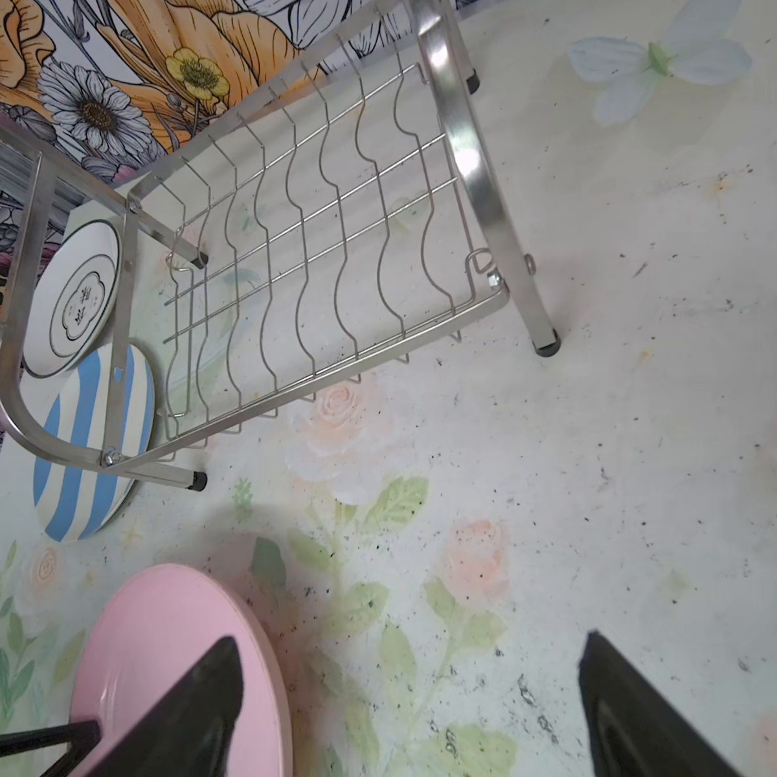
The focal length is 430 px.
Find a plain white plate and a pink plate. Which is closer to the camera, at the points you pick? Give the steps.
Plain white plate: pixel (74, 298), depth ~ 55.1 cm
Pink plate: pixel (173, 610), depth ~ 29.9 cm
Comparison: 29.9 < 55.1
Closer: pink plate
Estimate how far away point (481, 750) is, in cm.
23.3
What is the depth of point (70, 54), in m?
0.475
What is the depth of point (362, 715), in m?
0.265
